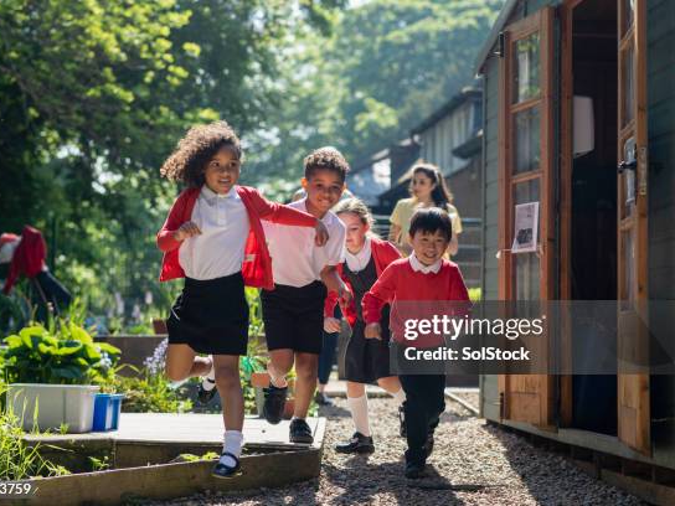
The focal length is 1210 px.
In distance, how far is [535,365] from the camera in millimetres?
7497

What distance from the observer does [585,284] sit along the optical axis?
9.23 metres

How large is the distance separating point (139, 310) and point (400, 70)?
45006 mm

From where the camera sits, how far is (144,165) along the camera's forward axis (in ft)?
63.9

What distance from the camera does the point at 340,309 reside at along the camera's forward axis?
7.93m

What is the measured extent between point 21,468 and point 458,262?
35.8 feet

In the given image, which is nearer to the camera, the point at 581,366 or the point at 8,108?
the point at 581,366

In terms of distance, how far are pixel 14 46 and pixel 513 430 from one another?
9629 millimetres

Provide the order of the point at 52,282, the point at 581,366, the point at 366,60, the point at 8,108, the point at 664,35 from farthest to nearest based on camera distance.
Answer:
the point at 366,60 > the point at 8,108 > the point at 52,282 > the point at 581,366 > the point at 664,35

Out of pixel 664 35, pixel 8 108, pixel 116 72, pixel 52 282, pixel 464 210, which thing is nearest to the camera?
pixel 664 35

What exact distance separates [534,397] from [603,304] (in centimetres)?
128

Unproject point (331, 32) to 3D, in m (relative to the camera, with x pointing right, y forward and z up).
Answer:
(-0.14, 31.08, 5.65)

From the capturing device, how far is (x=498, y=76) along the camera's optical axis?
353 inches

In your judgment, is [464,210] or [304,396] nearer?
[304,396]

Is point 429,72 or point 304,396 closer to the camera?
point 304,396

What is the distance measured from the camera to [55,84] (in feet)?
53.7

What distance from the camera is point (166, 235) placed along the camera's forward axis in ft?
18.4

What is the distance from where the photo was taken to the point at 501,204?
8.12 meters

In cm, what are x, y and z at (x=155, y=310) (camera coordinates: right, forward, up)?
(-262, 1745, -83)

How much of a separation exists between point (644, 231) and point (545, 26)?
2321mm

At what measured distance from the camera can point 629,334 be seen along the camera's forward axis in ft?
19.6

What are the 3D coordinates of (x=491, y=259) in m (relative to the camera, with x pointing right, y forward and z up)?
(1.15, 9.04, -0.05)

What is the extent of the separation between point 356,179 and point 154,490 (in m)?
46.5
